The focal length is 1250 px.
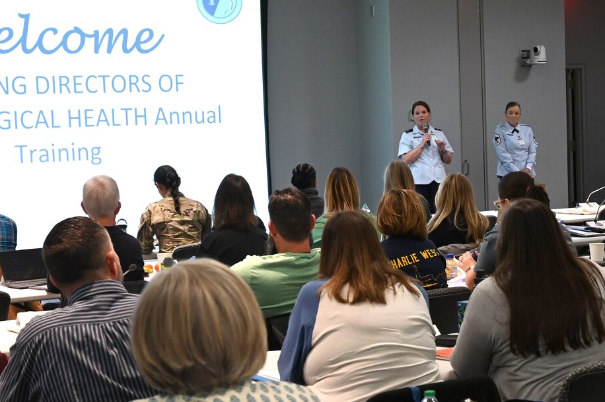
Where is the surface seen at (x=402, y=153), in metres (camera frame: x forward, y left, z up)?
(13.46, -1.08, 0.51)

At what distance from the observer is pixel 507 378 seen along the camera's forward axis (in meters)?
3.75

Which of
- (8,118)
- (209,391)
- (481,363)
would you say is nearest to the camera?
(209,391)

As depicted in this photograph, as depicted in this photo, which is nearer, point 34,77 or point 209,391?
point 209,391

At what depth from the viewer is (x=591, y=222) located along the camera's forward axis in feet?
29.5

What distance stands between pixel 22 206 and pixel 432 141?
4.28 meters

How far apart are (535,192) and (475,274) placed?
0.96 metres

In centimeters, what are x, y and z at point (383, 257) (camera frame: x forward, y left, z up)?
(391, -25, -18)

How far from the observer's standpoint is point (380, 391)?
375 cm

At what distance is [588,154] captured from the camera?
676 inches

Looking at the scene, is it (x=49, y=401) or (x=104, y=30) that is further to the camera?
(x=104, y=30)

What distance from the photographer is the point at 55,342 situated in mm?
3149

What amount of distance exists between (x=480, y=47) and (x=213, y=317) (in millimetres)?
12743

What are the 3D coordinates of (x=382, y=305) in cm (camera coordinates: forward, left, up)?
(379, -24, -32)

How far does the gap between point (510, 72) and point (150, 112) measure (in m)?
4.41

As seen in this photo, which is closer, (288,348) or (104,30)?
(288,348)

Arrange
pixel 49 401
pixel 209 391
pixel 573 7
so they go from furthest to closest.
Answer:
pixel 573 7 > pixel 49 401 > pixel 209 391

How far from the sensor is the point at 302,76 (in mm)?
14111

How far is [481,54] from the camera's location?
14422 millimetres

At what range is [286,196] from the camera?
510 cm

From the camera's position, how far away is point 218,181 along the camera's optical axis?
13585 mm

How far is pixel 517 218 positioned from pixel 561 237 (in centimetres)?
15

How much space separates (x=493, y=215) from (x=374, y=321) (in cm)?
539
